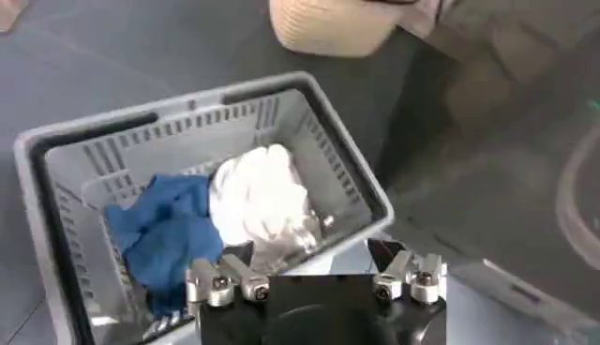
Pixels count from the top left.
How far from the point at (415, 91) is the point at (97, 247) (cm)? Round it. 93 centimetres
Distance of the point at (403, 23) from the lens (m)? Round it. 1.11 metres
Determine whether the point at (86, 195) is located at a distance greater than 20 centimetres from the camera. Yes
